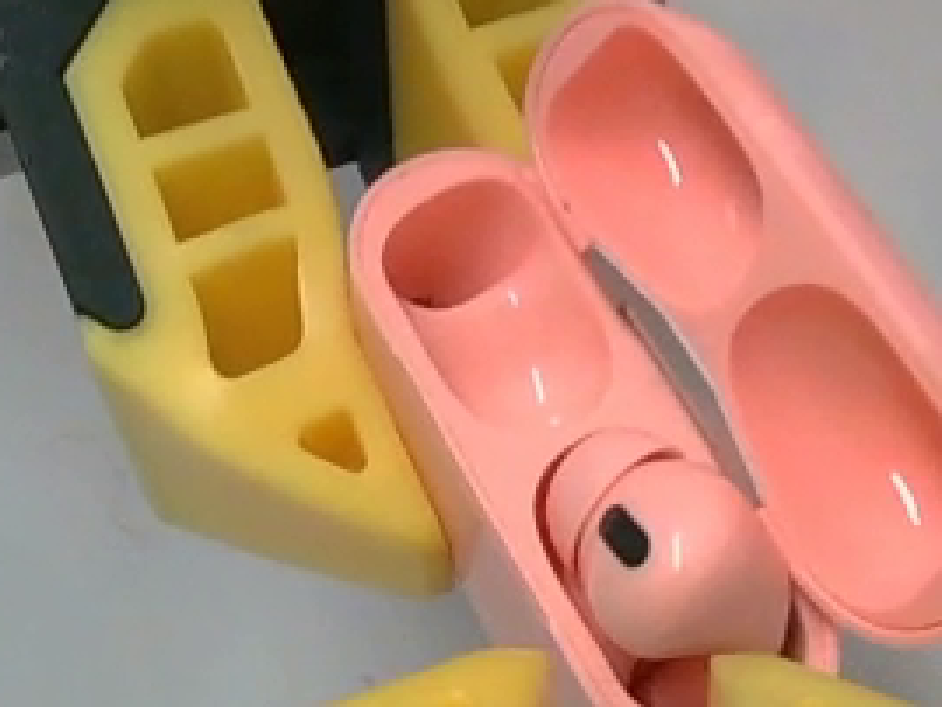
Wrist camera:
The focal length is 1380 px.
Move the earbud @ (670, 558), not the camera: which way, horizontally, gets it centred in the image?
Left.
The camera is staying still. Which way should the salmon-pink rounded plastic charging case @ (677, 180) move so it's centred from side to side in the photo?
Left.
Given a 2.8 cm finger opening, is the earbud narrow enough? Answer yes or no.
Yes.
Moving the salmon-pink rounded plastic charging case @ (677, 180) toward the earbud: up or down, as seen in the picture?
Down.
